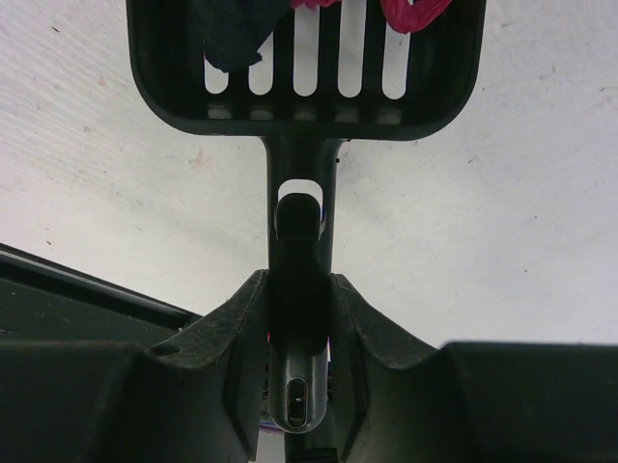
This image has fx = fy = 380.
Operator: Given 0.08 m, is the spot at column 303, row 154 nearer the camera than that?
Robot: no
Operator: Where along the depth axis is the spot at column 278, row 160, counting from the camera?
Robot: 115 mm
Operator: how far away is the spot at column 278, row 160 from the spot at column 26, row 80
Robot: 124 mm
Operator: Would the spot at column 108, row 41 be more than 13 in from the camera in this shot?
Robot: no
